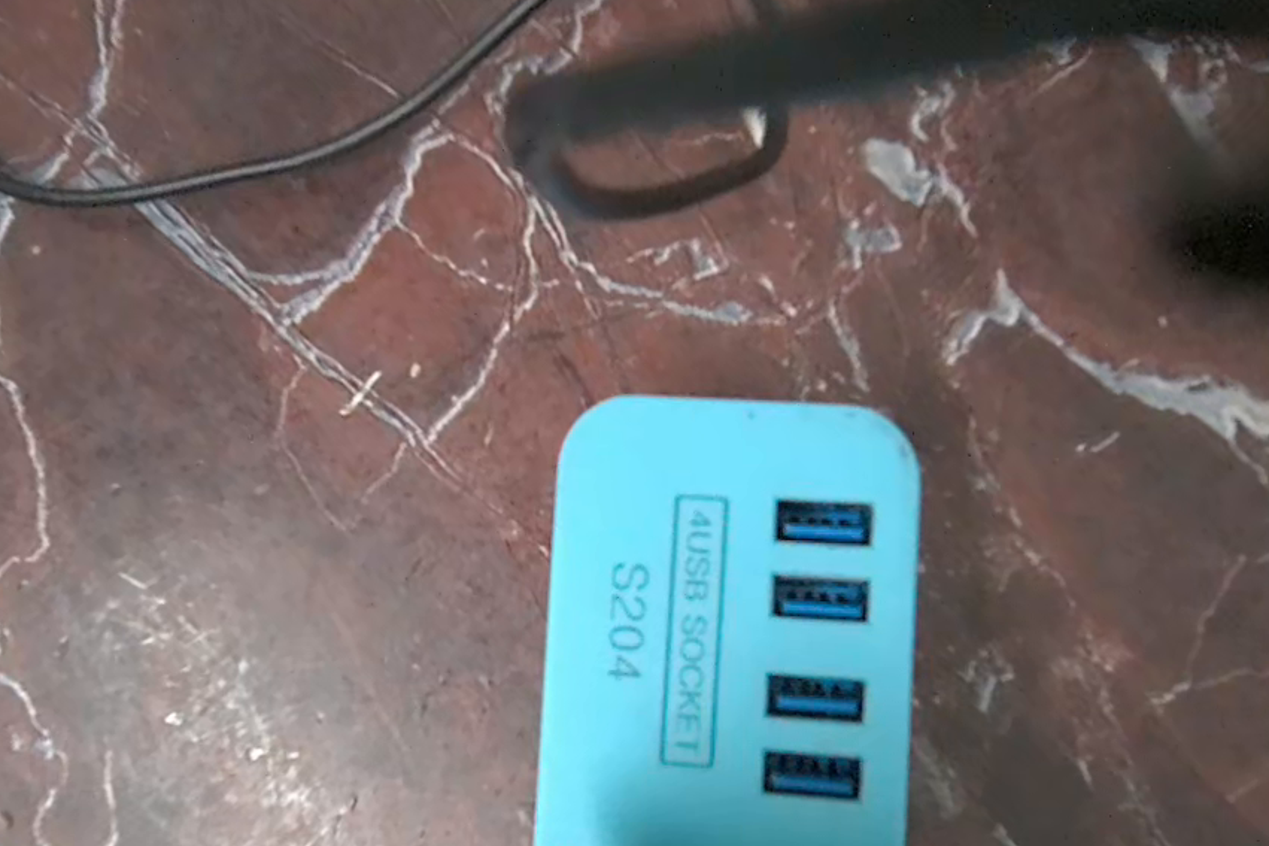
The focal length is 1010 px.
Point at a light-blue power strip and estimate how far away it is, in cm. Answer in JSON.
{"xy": [731, 549], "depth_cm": 13.6}
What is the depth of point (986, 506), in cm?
16.2
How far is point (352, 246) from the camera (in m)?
0.175
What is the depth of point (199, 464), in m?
0.176
